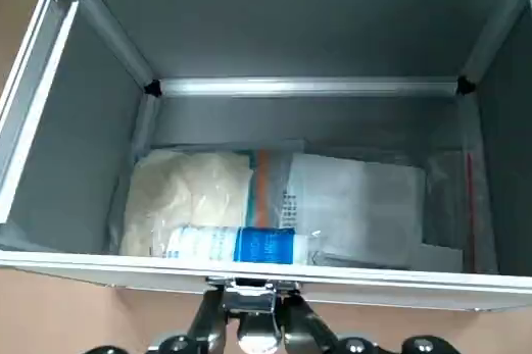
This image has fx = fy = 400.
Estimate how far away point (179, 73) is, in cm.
29.6
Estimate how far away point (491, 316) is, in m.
0.228
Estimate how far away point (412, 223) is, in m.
0.250
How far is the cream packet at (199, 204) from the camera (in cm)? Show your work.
True size ≈ 8.0 cm
Endpoints: (127, 202), (246, 206)
Size in the image = √((246 - 127)² + (206 - 202)²) = 119 px
Depth = focal length · true size / size in the image = 400 · 8.0 / 119 = 26.9 cm
